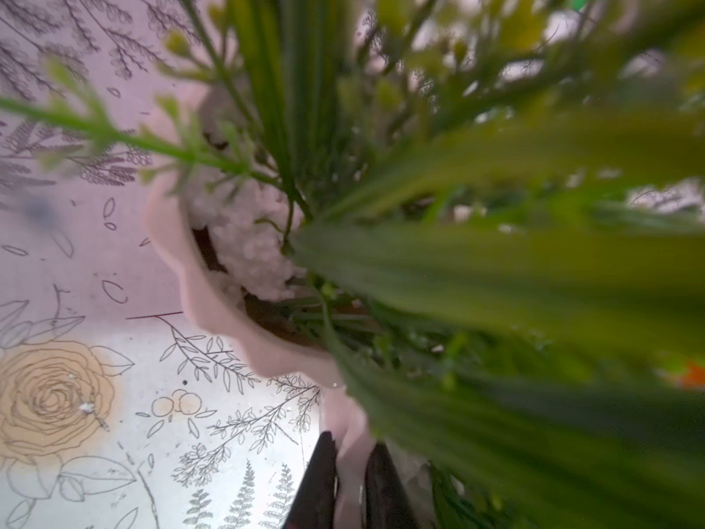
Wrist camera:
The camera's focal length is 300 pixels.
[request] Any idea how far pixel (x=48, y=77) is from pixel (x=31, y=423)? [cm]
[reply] About 11.9 cm
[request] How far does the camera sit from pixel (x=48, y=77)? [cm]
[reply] About 11.0 cm
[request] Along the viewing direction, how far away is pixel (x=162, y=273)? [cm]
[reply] About 12.5 cm
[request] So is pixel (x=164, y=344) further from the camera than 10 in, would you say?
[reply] No
